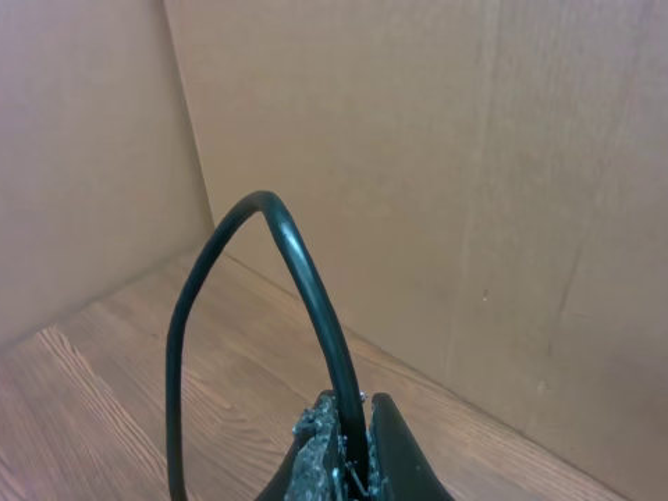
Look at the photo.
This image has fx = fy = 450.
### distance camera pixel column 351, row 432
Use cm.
8.0

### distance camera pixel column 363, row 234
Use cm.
73.5

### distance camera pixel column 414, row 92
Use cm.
53.9

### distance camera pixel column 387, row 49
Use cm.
53.8

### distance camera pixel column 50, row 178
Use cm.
88.8

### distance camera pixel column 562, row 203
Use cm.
46.7

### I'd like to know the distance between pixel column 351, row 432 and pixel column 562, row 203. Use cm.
46.4

